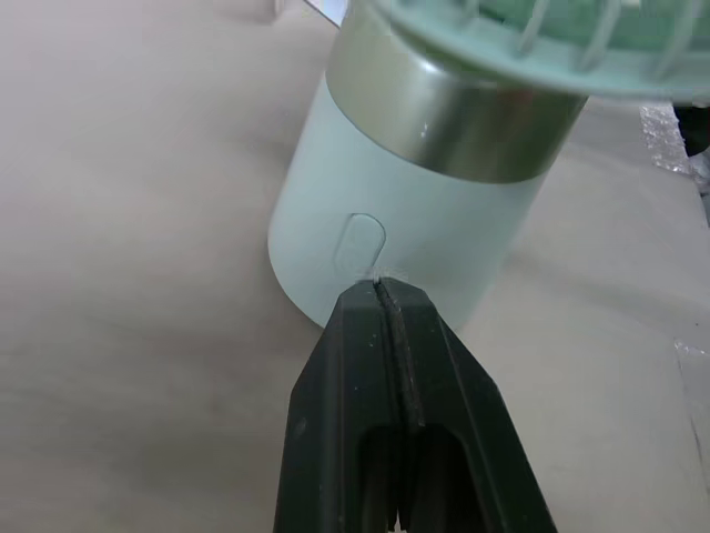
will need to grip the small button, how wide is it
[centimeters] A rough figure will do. 1 centimeter or so.
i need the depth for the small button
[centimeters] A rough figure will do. 11 centimeters, roughly.
